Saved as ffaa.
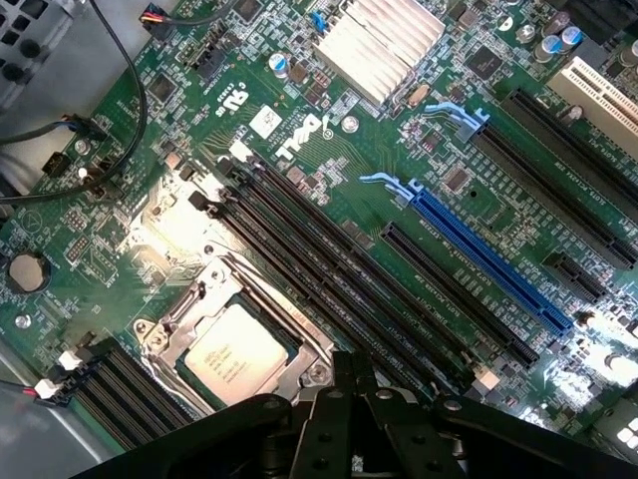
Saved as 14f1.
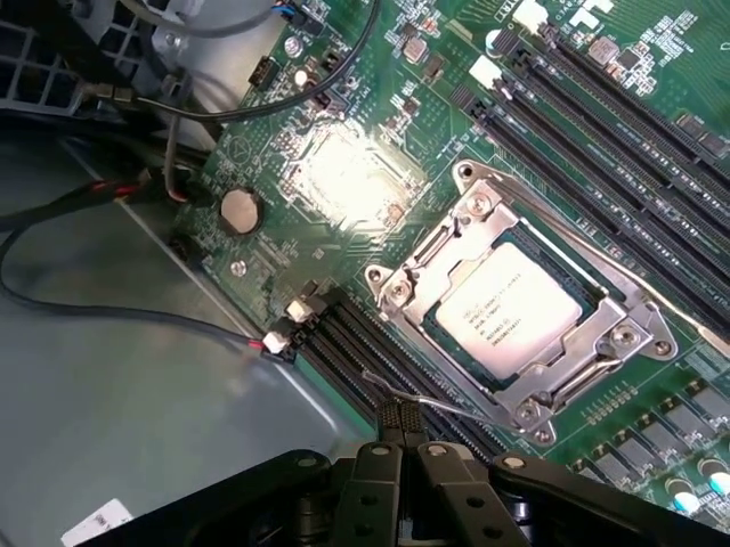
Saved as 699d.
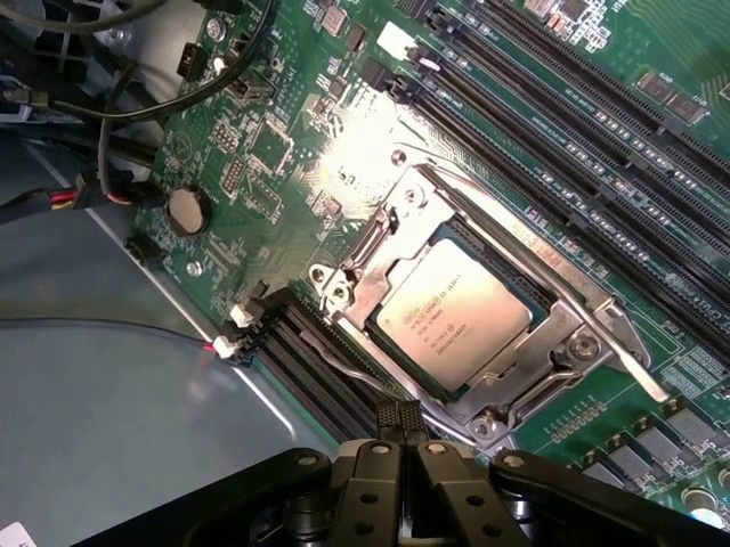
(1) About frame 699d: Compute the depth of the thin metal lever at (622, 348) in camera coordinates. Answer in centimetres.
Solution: 13.0 cm
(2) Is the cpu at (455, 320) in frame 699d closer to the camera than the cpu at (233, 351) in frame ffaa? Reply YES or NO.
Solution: YES
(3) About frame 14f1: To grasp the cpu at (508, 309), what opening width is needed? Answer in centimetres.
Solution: 4.2 cm
